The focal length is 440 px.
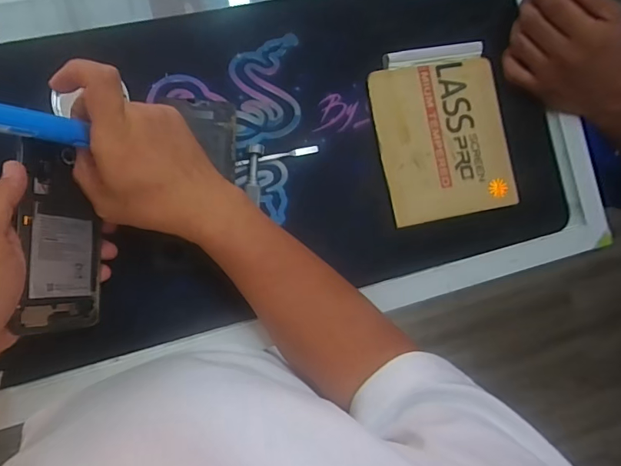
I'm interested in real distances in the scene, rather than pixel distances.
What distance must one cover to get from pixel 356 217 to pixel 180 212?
7.92 inches

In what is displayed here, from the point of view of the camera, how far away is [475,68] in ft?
1.592

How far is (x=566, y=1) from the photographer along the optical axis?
1.481ft

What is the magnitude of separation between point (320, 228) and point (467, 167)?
0.172 metres

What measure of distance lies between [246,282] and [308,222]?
0.395 feet

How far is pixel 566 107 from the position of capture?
1.690 feet

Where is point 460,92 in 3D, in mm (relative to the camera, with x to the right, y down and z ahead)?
(158, -149, 482)

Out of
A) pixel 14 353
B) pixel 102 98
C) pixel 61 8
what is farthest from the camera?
pixel 61 8

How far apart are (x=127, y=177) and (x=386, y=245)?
0.876ft

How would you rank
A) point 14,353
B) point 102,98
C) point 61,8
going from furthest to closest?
point 61,8 > point 14,353 > point 102,98

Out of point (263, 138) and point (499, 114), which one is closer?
point (263, 138)

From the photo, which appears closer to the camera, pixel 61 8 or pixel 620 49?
pixel 620 49

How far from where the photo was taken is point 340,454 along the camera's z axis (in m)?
0.265

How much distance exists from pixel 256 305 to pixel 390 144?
21.7 cm

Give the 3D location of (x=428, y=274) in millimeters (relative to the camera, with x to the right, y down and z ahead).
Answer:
(124, 44, 476)

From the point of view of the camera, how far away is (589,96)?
500 millimetres

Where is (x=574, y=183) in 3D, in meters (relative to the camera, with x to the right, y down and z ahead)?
(0.302, -0.057, 0.535)

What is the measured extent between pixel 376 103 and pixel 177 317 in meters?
0.292

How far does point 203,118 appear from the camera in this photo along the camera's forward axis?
1.360 ft

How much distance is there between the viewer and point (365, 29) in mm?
460

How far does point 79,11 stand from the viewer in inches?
21.42

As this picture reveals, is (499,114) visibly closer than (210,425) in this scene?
No

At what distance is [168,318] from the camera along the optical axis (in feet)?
1.321
